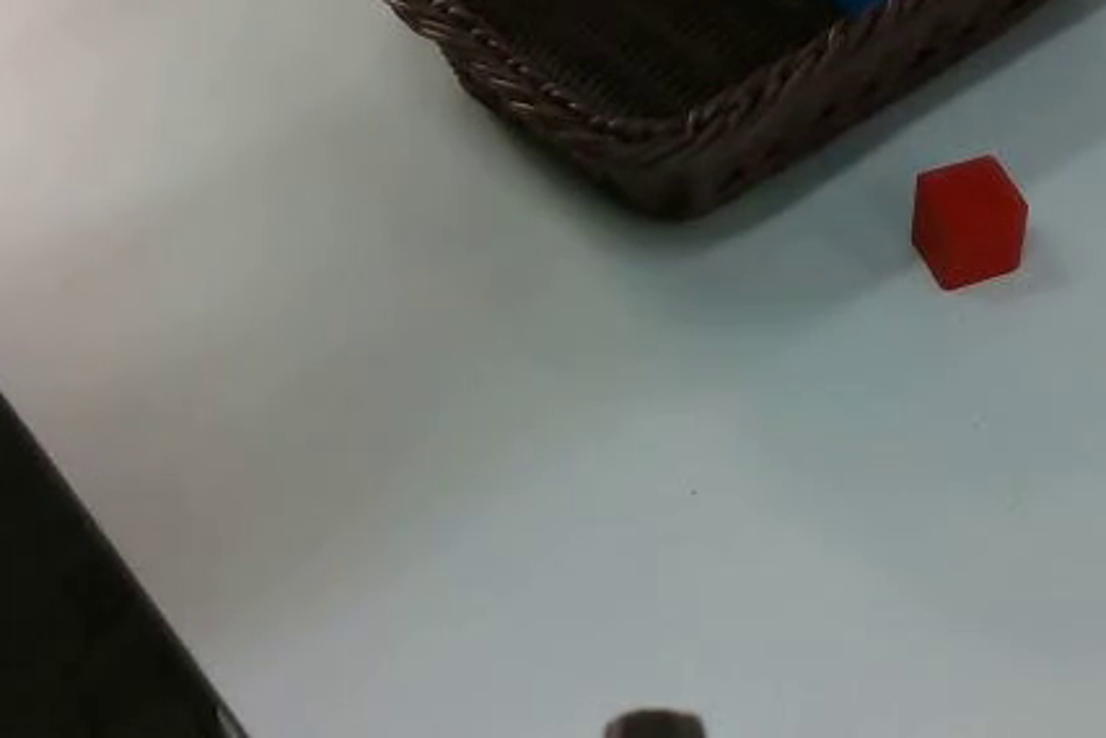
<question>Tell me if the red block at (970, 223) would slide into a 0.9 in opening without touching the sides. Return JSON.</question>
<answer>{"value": false}</answer>
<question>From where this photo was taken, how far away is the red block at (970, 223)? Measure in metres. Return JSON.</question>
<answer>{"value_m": 0.517}</answer>
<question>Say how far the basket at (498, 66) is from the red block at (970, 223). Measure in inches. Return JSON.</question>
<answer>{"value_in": 6.5}</answer>
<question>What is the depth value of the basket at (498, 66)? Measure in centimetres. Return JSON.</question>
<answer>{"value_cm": 53.0}</answer>
